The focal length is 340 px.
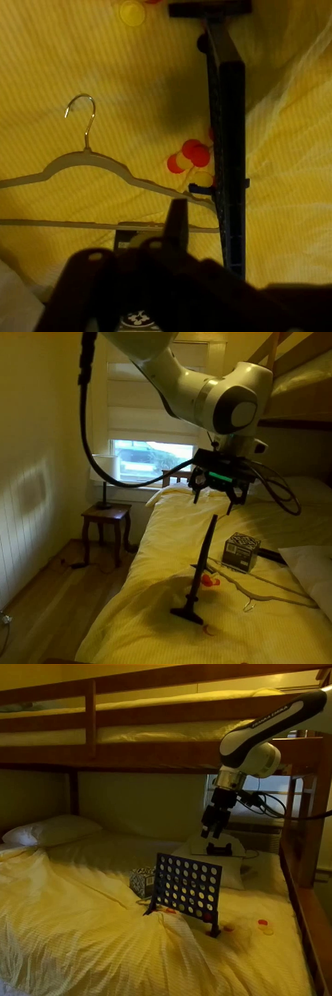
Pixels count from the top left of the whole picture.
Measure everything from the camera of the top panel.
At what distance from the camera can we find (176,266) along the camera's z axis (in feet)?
0.33

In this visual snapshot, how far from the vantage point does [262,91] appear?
0.42m

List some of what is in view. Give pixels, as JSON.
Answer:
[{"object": "coat hanger", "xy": [87, 159]}]

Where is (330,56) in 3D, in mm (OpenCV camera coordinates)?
(219, -147, 427)

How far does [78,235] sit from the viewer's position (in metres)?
0.58

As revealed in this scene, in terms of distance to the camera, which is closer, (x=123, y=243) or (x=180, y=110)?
(x=180, y=110)

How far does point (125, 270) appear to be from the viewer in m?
0.11

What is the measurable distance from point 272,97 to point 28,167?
352 mm

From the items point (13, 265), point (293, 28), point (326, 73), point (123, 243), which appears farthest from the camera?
point (13, 265)

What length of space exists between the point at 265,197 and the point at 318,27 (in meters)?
0.27

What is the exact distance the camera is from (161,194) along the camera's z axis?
21.27 inches

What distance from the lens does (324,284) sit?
2.166 ft

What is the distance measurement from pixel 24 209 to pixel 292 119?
0.42 m

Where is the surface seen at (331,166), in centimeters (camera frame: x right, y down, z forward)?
(26.6, 0.0, 51.2)

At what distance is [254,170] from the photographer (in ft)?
1.67

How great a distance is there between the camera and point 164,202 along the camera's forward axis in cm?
54.9

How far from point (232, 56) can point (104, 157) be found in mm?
328

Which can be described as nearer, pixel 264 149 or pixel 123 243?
pixel 264 149
